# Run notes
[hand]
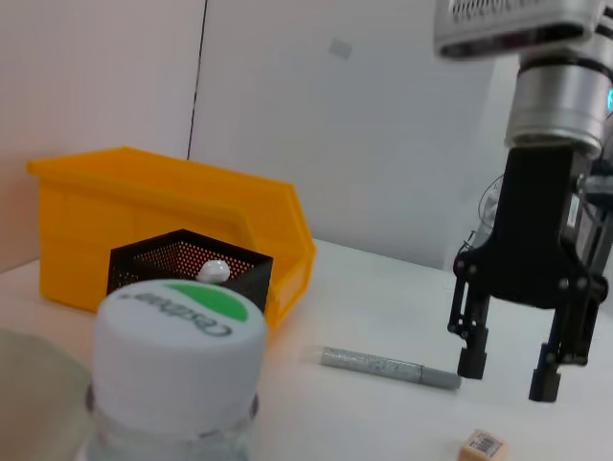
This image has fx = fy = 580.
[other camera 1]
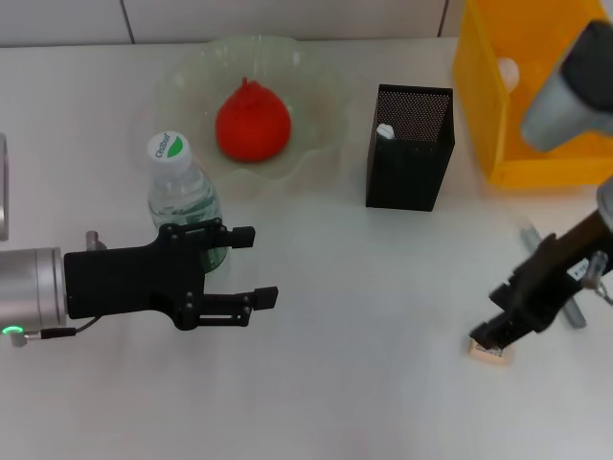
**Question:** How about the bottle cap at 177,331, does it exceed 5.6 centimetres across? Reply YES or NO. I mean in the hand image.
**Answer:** NO

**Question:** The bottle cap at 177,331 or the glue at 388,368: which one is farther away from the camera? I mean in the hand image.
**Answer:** glue

